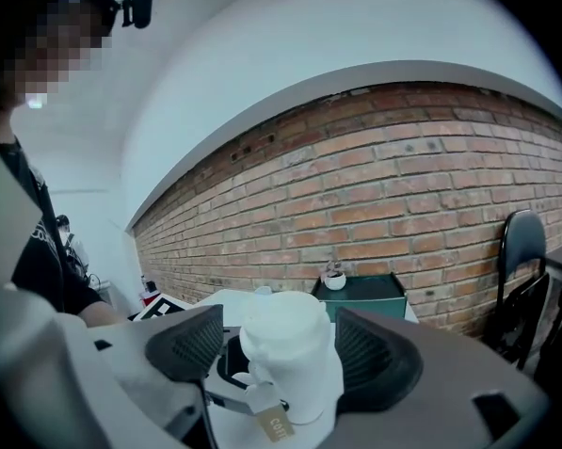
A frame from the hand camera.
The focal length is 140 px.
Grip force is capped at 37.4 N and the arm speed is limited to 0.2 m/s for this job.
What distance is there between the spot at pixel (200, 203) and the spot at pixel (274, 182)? ~46.2 cm.
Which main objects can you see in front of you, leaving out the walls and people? White bottle, green box, black chair
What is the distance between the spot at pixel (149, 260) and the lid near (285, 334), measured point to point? ~198.4 cm.
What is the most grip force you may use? 37.4 N
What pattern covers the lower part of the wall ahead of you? Rows of bricks
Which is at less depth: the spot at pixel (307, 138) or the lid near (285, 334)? The lid near (285, 334).
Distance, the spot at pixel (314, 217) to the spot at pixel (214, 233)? ~51.0 cm.
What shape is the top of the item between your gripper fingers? The top of the item is round.
